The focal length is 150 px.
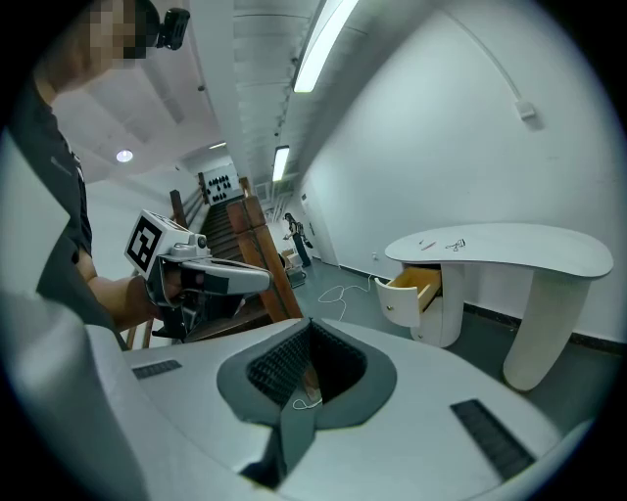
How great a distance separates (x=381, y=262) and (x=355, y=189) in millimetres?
1028

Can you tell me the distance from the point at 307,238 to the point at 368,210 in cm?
290.6

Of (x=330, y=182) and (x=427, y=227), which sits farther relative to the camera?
(x=330, y=182)

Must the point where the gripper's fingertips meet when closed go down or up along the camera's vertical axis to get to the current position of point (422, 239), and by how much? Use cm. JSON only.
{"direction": "up", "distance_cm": 10.7}

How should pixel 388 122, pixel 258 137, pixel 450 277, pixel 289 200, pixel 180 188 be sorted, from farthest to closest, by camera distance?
pixel 289 200, pixel 180 188, pixel 258 137, pixel 388 122, pixel 450 277

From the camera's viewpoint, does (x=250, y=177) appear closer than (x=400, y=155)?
No

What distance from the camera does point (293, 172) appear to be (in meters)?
3.422

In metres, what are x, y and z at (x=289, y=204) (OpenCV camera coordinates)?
(-0.792, -1.393, 4.707)

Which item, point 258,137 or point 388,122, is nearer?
point 388,122

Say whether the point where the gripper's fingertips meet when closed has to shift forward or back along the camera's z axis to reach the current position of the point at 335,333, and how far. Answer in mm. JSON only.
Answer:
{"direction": "back", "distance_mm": 20}

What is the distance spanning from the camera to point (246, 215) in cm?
65.6

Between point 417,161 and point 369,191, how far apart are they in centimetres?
68.4

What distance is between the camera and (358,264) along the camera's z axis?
96.00 inches

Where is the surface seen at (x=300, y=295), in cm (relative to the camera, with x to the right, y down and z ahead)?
(-23.5, 83.9, 251.9)

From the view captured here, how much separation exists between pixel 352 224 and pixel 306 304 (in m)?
1.400

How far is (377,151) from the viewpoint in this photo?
125.7cm

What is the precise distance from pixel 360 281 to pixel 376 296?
1.865 ft

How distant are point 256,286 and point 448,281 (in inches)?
36.11

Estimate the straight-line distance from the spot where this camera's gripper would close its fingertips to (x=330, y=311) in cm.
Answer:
184.3

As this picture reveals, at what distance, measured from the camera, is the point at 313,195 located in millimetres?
3082

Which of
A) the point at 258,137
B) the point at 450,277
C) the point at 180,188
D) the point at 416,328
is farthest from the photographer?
the point at 180,188

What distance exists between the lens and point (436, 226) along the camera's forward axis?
1003 mm

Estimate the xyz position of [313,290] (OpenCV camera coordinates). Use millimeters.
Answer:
(6, 760, 2561)

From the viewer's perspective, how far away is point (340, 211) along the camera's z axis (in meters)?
2.368

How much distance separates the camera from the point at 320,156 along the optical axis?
224.2 centimetres

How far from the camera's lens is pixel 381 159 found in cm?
126.6

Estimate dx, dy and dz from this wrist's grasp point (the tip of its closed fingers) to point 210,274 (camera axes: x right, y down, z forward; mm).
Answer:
(-106, -23, 35)
